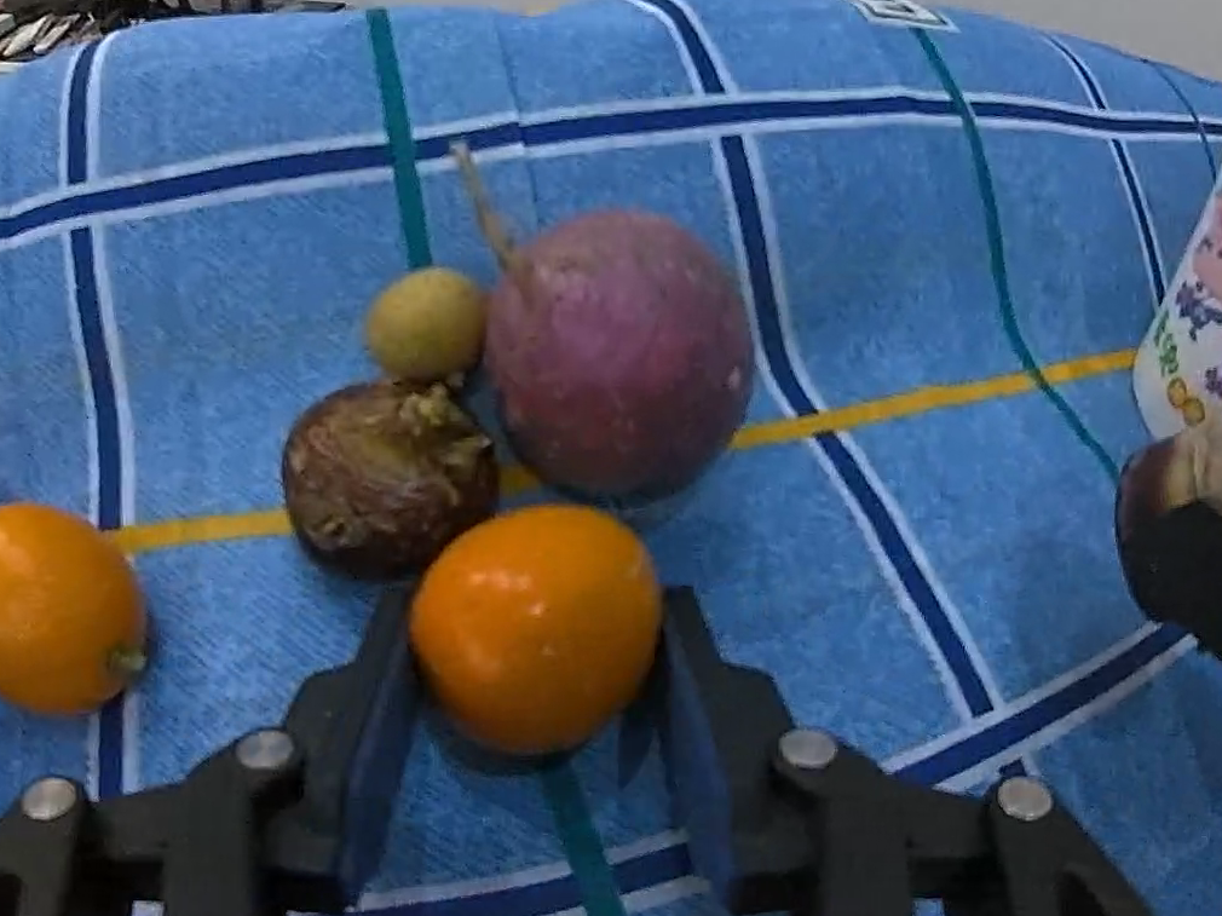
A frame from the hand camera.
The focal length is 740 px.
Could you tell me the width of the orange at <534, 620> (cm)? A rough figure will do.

4 cm

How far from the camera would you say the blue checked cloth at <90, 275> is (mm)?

145 mm

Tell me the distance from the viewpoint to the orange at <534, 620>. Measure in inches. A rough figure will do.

4 in

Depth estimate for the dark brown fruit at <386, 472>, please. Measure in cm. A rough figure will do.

12 cm

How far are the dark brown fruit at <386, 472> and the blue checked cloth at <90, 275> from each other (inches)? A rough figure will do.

4 in

